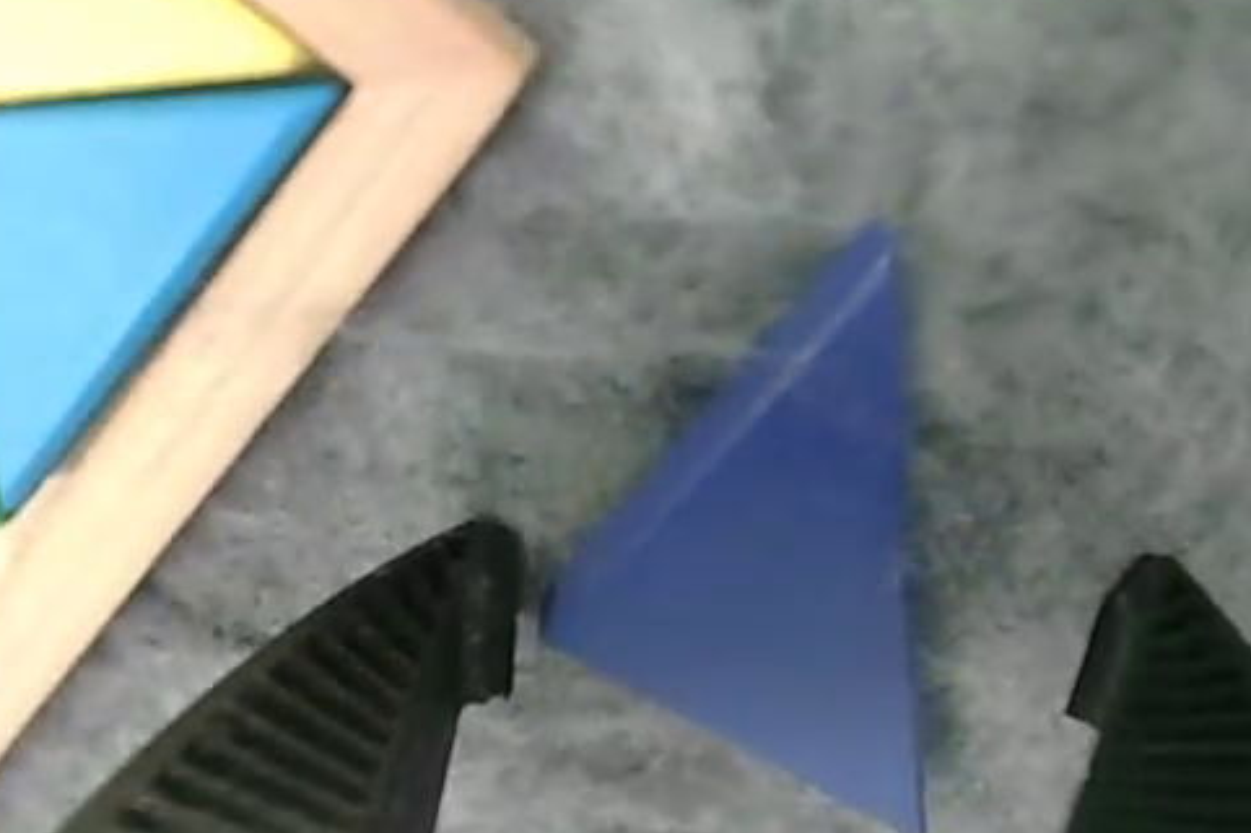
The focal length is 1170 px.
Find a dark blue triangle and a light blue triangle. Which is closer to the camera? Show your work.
Dark blue triangle: at (738, 590), depth: about 11.9 cm
Light blue triangle: at (76, 219), depth: about 9.9 cm
Compare the depths: 9.9 < 11.9
Closer: light blue triangle
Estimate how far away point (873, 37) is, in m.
0.098
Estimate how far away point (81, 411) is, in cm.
10.7
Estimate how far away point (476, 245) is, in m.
0.108
